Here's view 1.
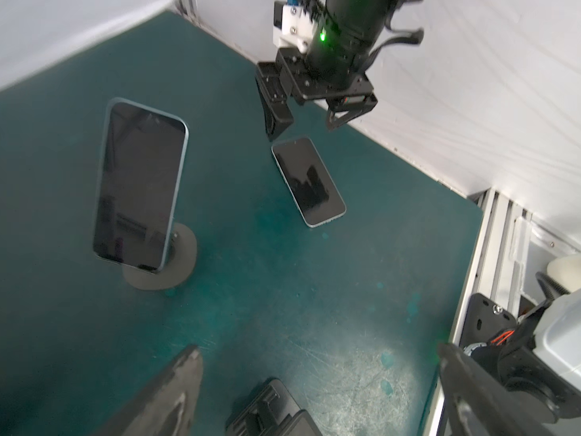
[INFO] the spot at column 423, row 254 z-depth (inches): 15.5
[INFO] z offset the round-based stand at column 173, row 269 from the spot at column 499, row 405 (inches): 11.1
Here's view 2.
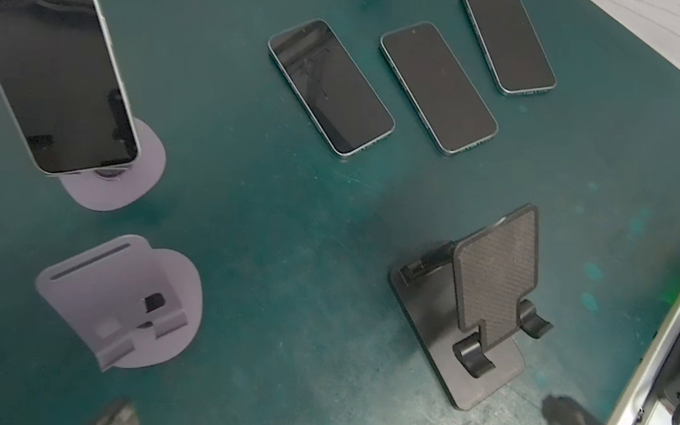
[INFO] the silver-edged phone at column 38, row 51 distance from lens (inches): 10.2
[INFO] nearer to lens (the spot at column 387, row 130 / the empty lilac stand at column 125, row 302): empty lilac stand at column 125, row 302
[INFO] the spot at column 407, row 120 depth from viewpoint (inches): 17.0
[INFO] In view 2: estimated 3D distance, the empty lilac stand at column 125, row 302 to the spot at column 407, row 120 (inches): 11.5
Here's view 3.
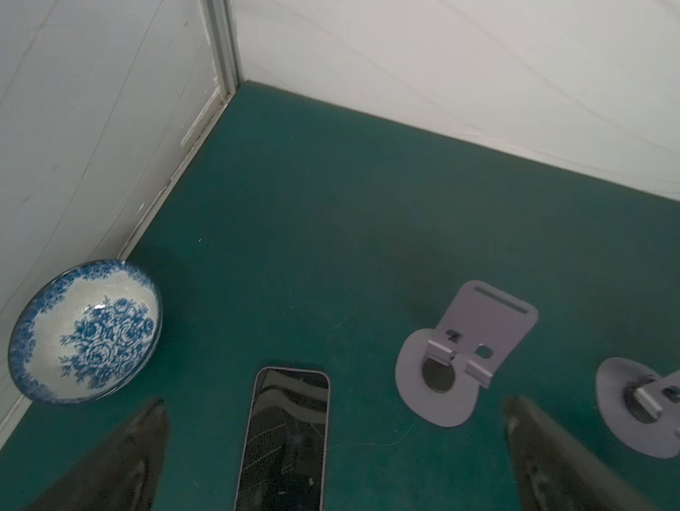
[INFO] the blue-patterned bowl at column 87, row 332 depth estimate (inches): 13.5
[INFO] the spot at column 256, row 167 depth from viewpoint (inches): 18.0
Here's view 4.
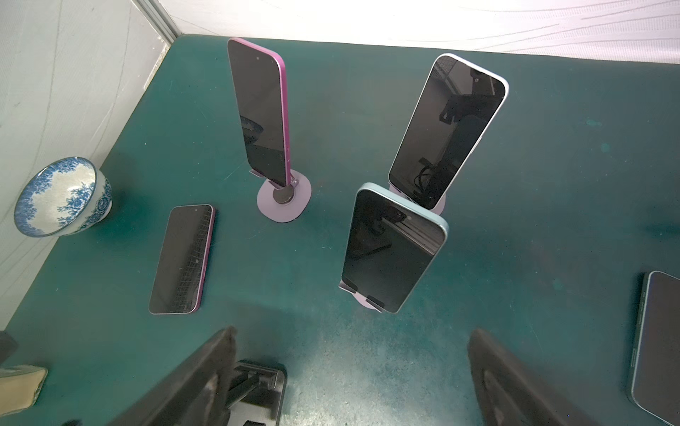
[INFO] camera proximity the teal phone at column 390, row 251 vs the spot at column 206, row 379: spot at column 206, row 379
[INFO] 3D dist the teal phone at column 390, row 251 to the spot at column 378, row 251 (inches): 0.5
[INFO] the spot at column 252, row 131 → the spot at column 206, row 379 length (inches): 10.1
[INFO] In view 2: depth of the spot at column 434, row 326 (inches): 14.0
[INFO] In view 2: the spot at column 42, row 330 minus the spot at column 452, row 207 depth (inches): -3.4
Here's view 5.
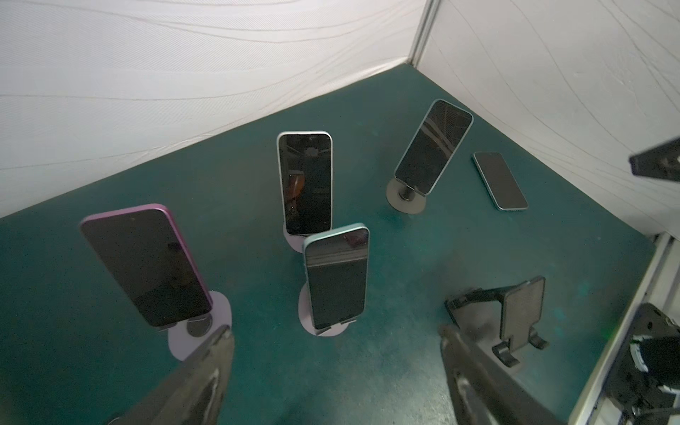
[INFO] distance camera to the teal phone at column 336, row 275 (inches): 10.3
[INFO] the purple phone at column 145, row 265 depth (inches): 9.3
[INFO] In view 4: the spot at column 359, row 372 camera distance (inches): 11.4
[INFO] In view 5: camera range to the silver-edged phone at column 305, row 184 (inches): 12.9
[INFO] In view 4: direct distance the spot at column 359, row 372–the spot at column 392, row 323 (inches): 2.6
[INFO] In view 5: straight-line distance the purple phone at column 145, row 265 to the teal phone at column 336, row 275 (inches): 7.6
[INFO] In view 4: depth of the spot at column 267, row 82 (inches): 9.2
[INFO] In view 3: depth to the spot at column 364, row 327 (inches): 14.8
